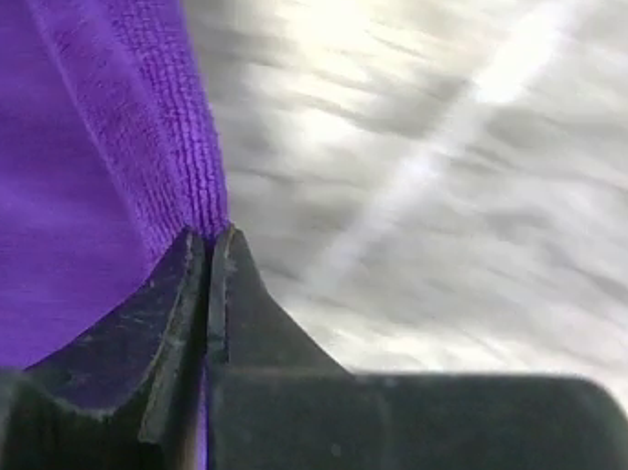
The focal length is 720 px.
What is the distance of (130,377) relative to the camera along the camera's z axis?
0.07 metres

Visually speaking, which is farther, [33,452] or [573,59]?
[573,59]

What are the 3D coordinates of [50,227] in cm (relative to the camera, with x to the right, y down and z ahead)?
(-6.2, -0.2, 16.6)

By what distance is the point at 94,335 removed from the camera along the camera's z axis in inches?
3.54

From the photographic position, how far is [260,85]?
14.9cm

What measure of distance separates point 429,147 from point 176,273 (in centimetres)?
6.6

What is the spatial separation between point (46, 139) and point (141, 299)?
0.07 m

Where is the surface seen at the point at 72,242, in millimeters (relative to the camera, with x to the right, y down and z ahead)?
(-57, 2, 167)

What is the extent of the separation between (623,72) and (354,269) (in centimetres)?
7.0

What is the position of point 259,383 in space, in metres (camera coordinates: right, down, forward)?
(-0.003, 0.007, 0.035)

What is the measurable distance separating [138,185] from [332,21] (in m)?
0.06

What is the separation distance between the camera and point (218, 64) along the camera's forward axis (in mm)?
147

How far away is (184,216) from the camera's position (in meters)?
0.15

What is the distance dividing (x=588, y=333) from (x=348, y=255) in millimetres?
59

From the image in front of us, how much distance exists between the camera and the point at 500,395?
0.115 feet

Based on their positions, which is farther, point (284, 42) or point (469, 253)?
point (469, 253)

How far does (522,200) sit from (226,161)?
2.55 inches

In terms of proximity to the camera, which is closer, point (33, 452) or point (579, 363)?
point (33, 452)

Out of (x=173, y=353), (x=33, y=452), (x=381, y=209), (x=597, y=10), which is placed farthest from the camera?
(x=381, y=209)

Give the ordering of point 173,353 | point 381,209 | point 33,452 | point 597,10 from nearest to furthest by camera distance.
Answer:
point 33,452 < point 173,353 < point 597,10 < point 381,209

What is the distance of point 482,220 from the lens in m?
0.16

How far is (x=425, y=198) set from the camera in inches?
6.33

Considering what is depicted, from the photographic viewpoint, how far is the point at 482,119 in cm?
15.2
